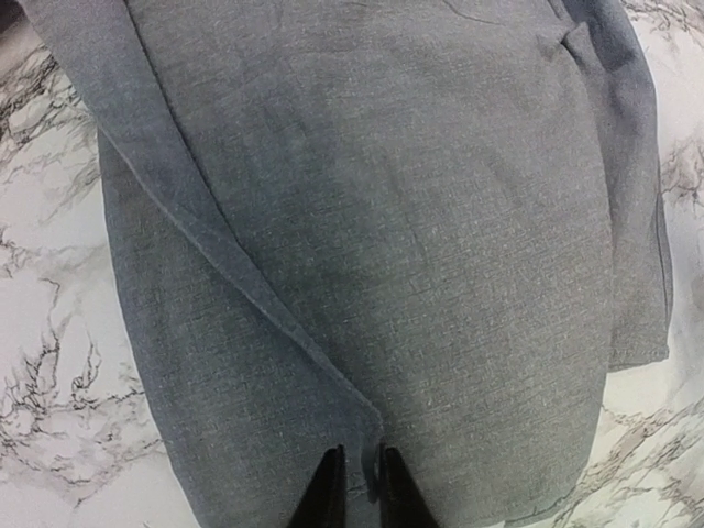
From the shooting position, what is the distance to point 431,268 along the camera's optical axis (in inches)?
5.41

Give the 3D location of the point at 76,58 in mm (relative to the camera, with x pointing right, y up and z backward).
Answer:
(-129, 97, -116)

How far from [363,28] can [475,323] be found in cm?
14.0

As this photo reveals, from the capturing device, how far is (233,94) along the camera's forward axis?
148 mm

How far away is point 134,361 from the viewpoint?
0.13 m

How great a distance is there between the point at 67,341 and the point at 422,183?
17.7 centimetres

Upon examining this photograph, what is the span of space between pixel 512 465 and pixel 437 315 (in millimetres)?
64

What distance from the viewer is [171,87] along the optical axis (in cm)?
14.7

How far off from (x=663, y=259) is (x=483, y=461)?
136mm

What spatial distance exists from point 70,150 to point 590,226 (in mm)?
247

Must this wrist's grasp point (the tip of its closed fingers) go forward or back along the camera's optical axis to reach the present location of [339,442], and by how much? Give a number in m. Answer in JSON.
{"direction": "forward", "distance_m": 0.032}

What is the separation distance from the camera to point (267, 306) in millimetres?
132

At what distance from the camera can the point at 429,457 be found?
12.0 centimetres

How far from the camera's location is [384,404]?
0.412ft

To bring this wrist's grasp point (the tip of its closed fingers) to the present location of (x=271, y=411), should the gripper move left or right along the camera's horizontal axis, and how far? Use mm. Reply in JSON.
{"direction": "left", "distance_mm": 33}

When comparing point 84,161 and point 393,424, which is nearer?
point 393,424

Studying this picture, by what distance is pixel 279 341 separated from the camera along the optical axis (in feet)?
0.43

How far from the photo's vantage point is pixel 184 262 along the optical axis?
134 millimetres

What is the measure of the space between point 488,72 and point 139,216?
171 mm

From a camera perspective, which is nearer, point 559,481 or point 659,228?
point 559,481

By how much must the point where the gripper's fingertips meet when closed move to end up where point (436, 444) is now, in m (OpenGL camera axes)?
(0.026, -0.009, -0.028)

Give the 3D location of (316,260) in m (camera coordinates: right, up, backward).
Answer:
(-0.016, 0.004, -0.138)

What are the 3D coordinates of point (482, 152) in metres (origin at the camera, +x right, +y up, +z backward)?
(0.052, 0.050, -0.146)

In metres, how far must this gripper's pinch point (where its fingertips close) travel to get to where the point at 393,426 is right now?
0.03
